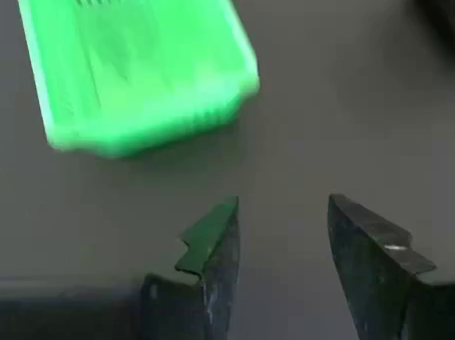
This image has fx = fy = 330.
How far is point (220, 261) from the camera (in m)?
0.07
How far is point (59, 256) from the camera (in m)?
0.20
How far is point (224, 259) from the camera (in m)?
0.08
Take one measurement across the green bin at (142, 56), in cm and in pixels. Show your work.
Actual span ≈ 11.8 cm
Edge pixels: (32, 68), (257, 68)
Span in pixels = 257 - 32 = 225 px
